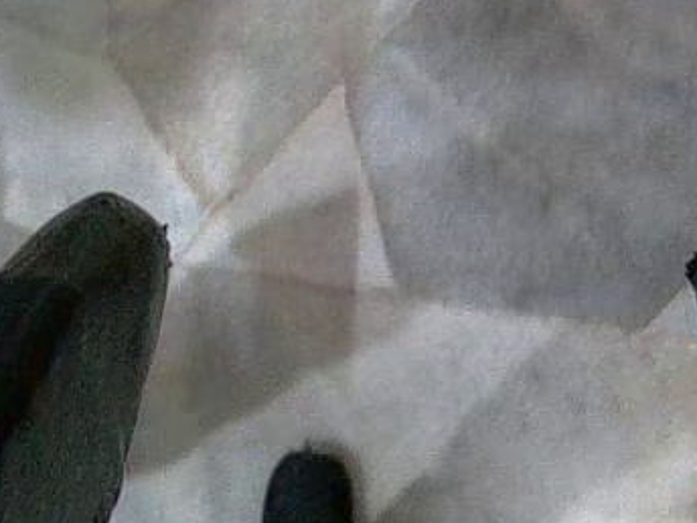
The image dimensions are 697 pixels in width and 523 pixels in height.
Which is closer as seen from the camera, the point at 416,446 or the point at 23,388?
the point at 23,388

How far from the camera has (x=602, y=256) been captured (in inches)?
24.90

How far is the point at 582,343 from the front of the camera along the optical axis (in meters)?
0.632

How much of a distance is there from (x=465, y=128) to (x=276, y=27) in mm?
173

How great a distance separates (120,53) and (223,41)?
86 mm

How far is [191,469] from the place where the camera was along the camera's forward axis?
0.653 metres

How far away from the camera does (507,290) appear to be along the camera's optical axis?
0.638m

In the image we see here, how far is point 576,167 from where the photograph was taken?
0.634 m

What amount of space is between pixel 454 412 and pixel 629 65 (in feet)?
0.995

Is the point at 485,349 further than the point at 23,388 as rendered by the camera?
Yes

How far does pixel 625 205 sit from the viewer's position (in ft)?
2.071

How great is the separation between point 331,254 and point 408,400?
0.421 ft

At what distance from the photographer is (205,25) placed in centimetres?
65.8

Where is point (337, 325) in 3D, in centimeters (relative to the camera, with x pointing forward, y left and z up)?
(65.0, 0.8, -5.0)

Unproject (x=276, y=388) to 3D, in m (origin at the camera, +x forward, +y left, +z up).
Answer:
(0.651, 0.056, -0.099)

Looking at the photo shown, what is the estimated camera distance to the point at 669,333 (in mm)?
627

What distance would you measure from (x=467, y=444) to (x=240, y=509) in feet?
0.601

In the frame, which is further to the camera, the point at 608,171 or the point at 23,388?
the point at 608,171

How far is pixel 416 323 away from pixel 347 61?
0.705 ft

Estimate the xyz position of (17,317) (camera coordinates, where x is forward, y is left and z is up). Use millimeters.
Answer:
(69, 28, -5)

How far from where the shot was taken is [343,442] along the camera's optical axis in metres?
0.644
